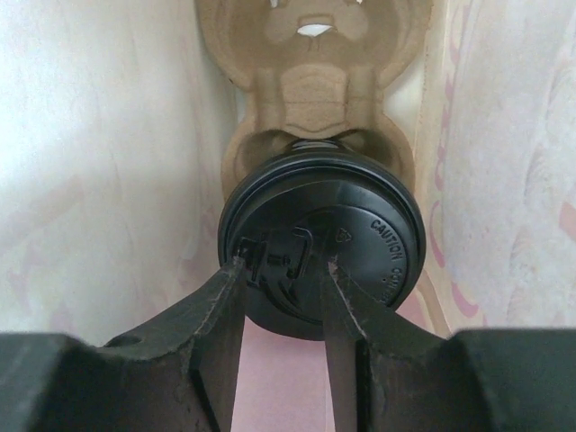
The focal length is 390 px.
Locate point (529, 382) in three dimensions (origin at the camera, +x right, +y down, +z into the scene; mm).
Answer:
(20, 14, 31)

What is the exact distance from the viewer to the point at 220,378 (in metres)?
0.091

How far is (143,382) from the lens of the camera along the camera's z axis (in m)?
0.048

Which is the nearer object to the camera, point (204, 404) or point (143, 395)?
point (143, 395)

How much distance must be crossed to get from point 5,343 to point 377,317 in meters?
0.072

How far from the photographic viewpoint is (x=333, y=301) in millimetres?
110

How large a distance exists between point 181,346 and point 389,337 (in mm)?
39

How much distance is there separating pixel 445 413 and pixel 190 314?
0.211 feet

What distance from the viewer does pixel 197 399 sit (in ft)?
0.226

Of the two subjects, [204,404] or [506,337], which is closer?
[506,337]

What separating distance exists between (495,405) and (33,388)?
1.46 inches

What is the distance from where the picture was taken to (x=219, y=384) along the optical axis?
0.292 feet

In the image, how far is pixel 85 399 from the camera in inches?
1.49

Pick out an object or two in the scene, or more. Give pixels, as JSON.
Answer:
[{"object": "coffee cup", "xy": [323, 238]}, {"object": "pulp tray", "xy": [310, 89]}, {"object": "bag", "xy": [49, 144]}]

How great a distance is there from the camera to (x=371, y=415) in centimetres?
5.9

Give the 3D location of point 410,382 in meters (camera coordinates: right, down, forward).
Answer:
(0.015, 0.021, 0.048)

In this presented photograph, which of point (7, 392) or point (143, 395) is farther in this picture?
point (143, 395)

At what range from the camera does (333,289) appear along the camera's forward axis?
11.3 centimetres
